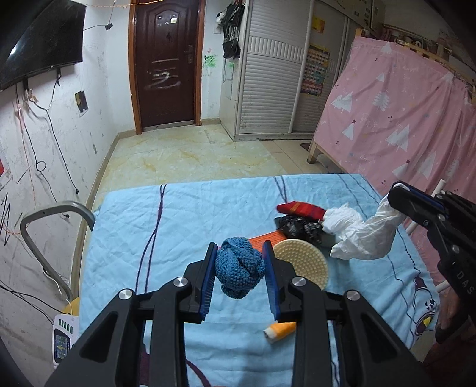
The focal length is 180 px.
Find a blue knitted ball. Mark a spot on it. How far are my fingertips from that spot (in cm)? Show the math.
Where the fingertips would meet: at (238, 250), depth ≈ 13.1 cm
Blue knitted ball: at (239, 271), depth ≈ 9.4 cm
Forward = object depth − fingertip depth = 9.4 − 13.1 = -3.7 cm
Right of the fingertips ≈ 0.1 cm
Down from the fingertips ≈ 0.2 cm
Straight-line distance = √(forward² + right² + down²) = √((-3.7)² + 0.1² + 0.2²) = 3.7 cm
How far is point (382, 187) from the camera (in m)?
1.065
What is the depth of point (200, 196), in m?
0.286
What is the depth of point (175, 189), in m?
0.291
